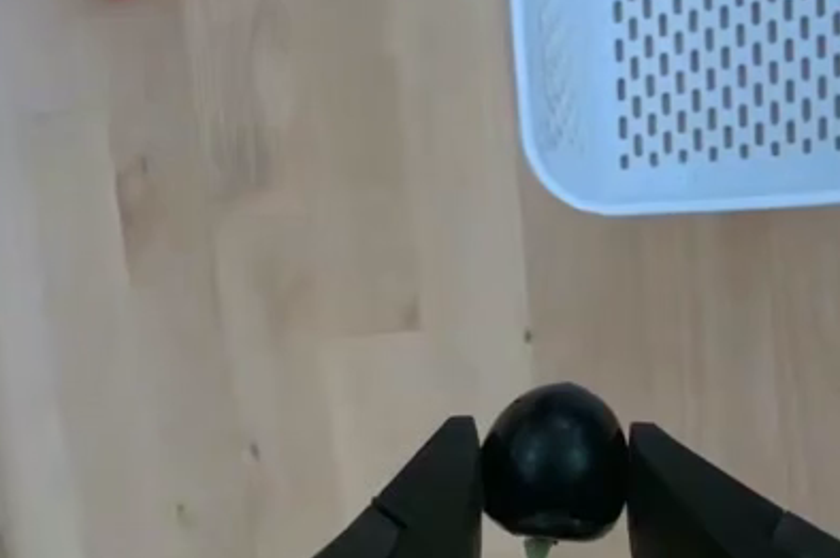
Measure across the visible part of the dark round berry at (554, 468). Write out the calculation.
Real size: about 2.2 cm
Edges: (554, 384), (554, 537)
Size in pixels = 537 - 384 = 153 px
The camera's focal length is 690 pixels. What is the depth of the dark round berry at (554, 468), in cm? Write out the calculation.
Depth = focal length * real size / size in pixels = 690 * 2.2 / 153 = 9.9 cm
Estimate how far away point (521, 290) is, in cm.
27.4
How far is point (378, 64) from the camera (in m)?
0.276
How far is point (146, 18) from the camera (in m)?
0.295
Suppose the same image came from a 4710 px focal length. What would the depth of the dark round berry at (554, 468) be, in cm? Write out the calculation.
Depth = focal length * real size / size in pixels = 4710 * 2.2 / 153 = 67.7 cm
